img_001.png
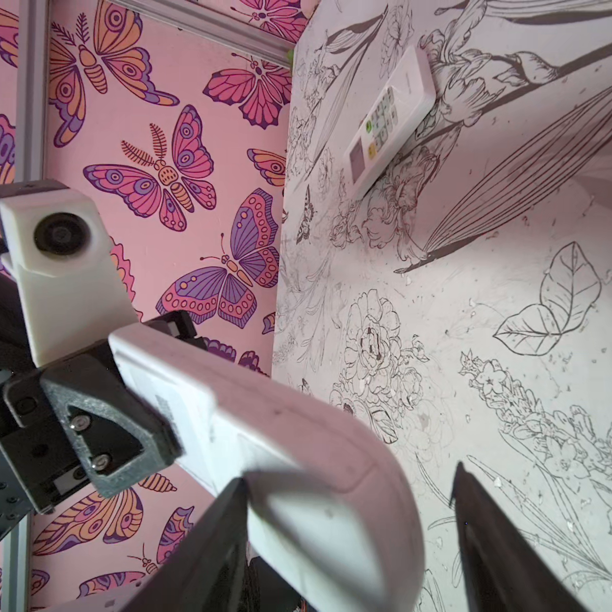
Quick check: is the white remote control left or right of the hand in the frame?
right

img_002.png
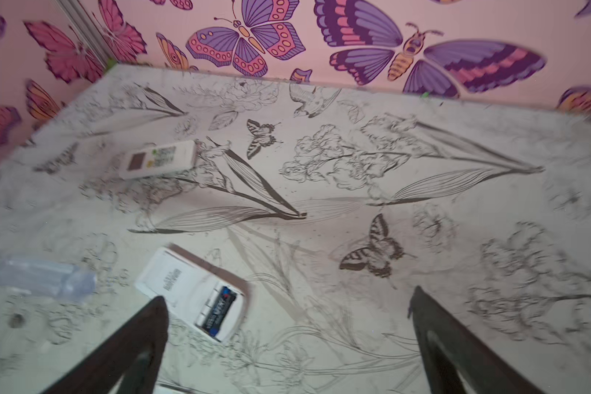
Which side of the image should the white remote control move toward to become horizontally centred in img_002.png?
right

